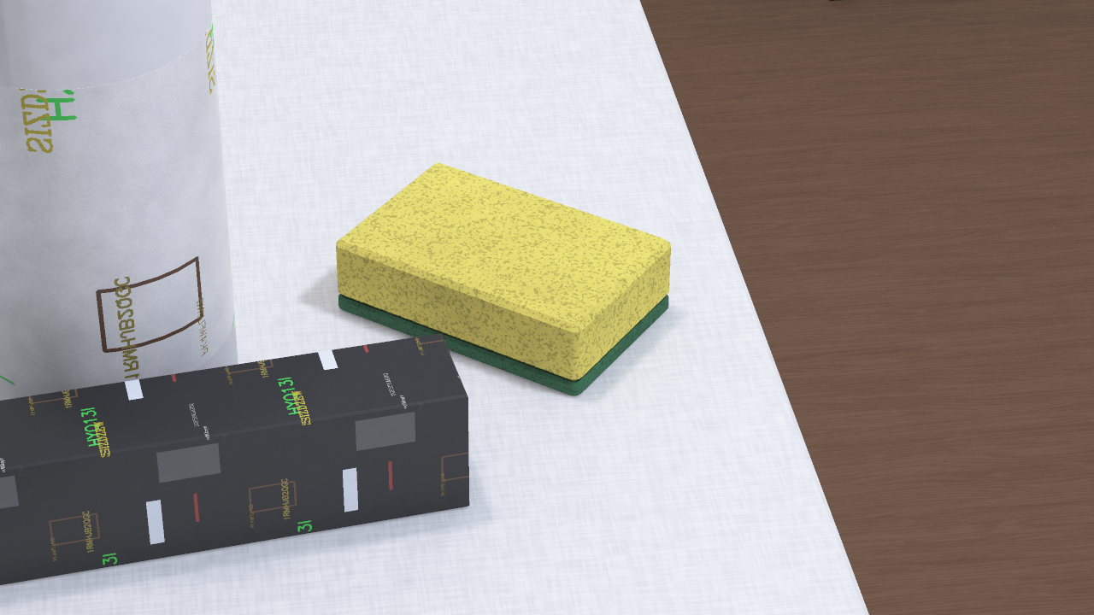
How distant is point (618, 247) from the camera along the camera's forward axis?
92.5 centimetres

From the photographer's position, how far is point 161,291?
2.685 feet

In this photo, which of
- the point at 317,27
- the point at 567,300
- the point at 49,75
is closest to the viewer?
the point at 49,75

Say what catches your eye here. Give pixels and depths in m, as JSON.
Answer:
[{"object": "sponge", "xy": [505, 277], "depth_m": 0.908}]

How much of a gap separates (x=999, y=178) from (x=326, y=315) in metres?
1.821

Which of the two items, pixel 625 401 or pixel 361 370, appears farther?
pixel 625 401

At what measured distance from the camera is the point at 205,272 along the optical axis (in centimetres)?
83.2

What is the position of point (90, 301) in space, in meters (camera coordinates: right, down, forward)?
(-0.144, -0.002, 0.810)

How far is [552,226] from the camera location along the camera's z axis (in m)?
0.935

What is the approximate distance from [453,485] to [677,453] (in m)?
0.082

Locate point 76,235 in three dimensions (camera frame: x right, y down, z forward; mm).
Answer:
(-146, -22, 795)

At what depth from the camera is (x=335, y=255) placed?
3.192 feet

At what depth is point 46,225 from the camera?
79.4 centimetres

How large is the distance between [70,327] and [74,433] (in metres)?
0.035

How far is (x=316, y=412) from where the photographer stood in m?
0.815

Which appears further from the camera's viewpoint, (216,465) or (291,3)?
(291,3)

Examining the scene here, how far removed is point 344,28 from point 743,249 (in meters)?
1.465

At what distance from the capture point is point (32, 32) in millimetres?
755
